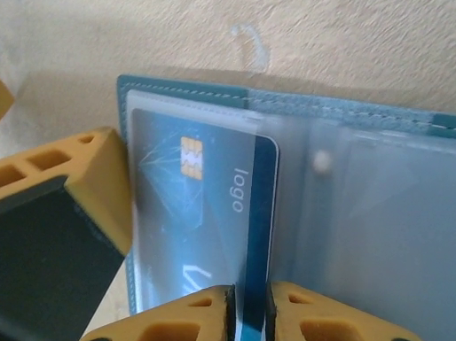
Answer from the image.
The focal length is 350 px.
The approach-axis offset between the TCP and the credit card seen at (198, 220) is 21 mm.
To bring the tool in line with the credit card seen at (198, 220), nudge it left.
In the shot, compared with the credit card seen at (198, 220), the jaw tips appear lower.
